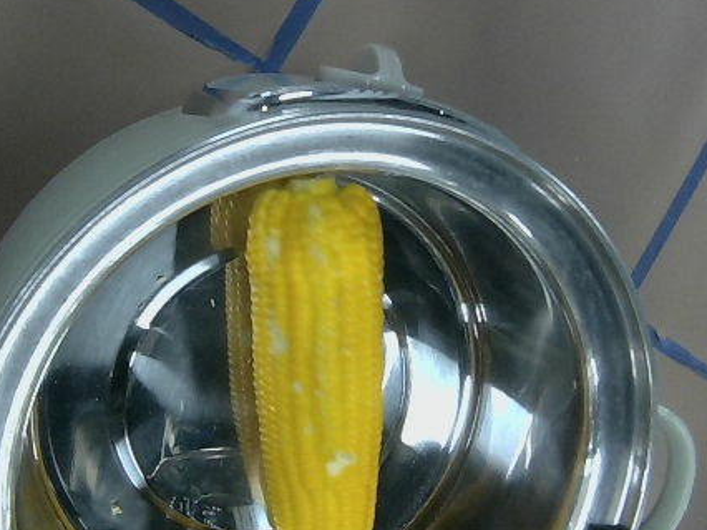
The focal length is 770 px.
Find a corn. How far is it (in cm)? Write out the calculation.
Position in the image: (312, 250)
Edge pixels: (256, 399), (382, 399)
Size in pixels = 382 - 256 = 126 px
True size ~ 4.8 cm
Depth = focal length * true size / size in pixels = 770 * 4.8 / 126 = 29.3 cm
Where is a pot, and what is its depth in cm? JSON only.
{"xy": [80, 412], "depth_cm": 30.3}
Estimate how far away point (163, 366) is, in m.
0.320
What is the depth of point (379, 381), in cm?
29.0
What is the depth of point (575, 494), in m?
0.294
